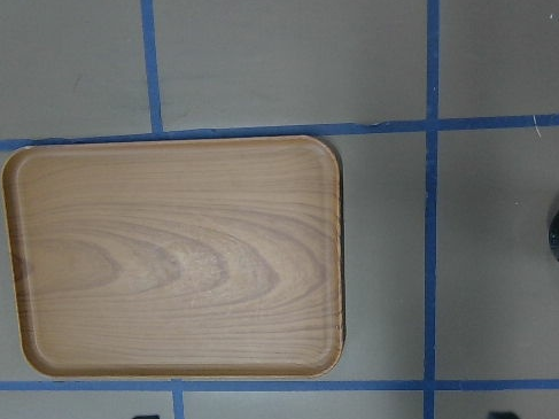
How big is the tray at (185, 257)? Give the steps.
Actual span: about 30.8 cm
Edge pixels: (13, 262), (340, 255)
Apparent span = sqrt((340 - 13)^2 + (262 - 255)^2) = 327 px
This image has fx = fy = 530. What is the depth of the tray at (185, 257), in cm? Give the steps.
Distance = focal length * actual span / apparent span = 530 * 30.8 / 327 = 49.9 cm
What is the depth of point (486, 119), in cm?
45.3
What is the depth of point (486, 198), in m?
0.465
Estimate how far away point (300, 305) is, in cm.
49.2
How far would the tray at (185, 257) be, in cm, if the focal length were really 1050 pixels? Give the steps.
Distance = focal length * actual span / apparent span = 1050 * 30.8 / 327 = 98.9 cm
